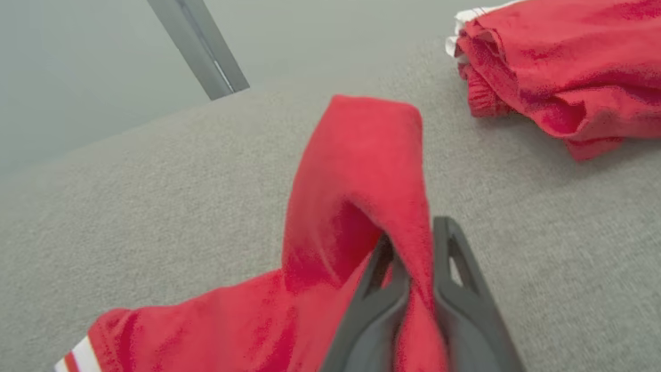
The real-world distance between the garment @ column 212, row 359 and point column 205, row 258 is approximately 9.0 centimeters.
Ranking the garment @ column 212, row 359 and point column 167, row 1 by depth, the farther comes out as point column 167, row 1.
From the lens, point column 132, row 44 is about 77.2 centimeters away.
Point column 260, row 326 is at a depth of 17.9 centimeters.
